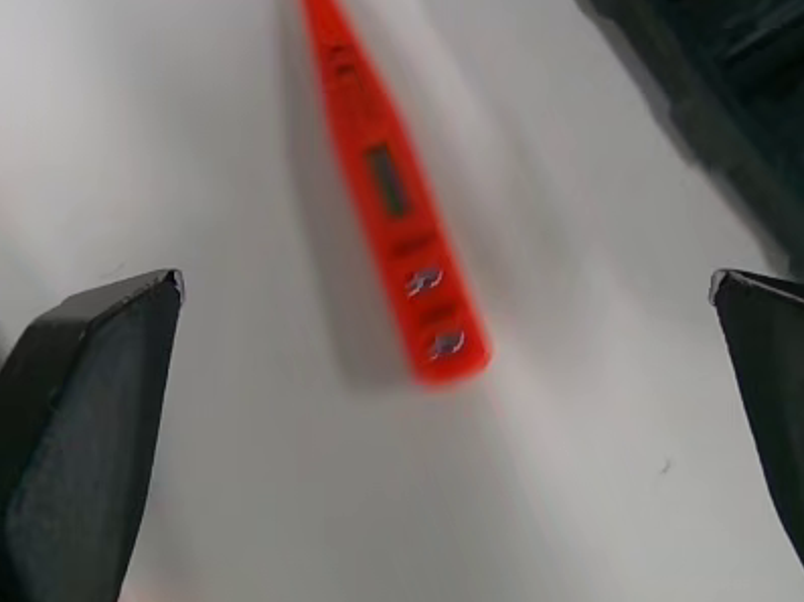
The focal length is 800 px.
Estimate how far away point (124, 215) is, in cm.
17.3
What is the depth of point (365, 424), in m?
0.17
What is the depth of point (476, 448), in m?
0.17
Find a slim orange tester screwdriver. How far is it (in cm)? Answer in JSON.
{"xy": [438, 321], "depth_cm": 16.6}
